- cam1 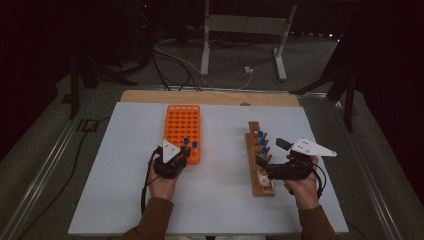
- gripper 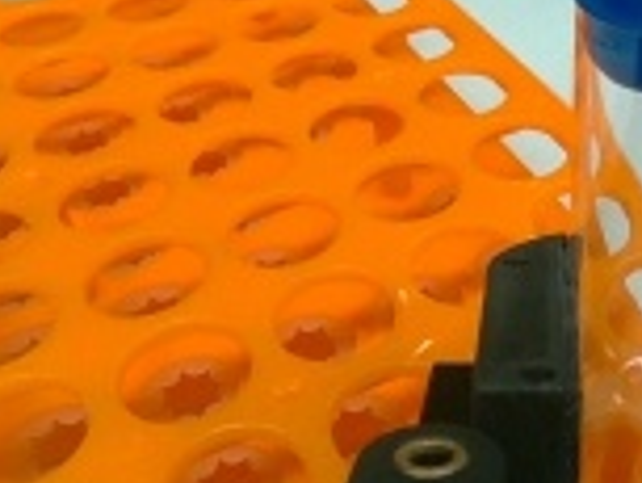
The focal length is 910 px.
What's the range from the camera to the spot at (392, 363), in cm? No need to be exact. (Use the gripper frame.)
around 13 cm
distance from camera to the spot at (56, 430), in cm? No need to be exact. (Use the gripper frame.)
around 13 cm
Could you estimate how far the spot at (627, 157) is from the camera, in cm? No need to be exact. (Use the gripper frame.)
around 7 cm
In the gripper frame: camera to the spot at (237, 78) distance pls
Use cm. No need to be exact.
around 19 cm
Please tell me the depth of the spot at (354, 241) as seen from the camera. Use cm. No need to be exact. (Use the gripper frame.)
around 15 cm
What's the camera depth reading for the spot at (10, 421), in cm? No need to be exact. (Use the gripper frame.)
around 14 cm
